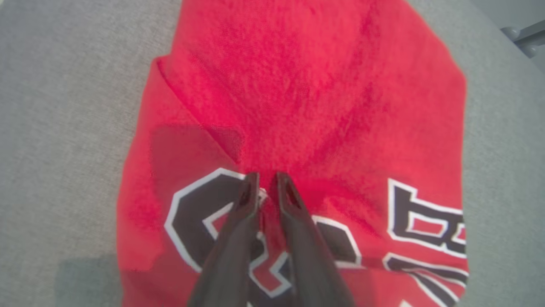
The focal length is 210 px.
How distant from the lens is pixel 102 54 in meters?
0.102

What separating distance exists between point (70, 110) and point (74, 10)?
51 mm

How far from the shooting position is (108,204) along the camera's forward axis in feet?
0.334

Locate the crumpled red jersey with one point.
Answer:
[306,93]

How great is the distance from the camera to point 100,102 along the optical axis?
0.336 feet

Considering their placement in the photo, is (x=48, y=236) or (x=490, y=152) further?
(x=490, y=152)

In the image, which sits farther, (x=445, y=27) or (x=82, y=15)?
(x=445, y=27)

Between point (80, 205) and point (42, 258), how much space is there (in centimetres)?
2.9

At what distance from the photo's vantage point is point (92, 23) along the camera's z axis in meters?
0.100

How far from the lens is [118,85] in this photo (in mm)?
105

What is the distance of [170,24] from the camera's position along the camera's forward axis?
11.3 cm

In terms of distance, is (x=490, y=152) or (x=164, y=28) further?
(x=490, y=152)

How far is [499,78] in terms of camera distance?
207 millimetres

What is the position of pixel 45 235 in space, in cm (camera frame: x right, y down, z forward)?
(-10.7, 3.4, 9.2)

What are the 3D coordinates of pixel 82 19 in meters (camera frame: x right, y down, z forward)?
(-0.096, -0.073, 0.099)

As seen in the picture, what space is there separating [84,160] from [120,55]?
0.186 feet

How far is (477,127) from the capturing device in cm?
18.3

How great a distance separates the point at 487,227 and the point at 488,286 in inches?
2.23
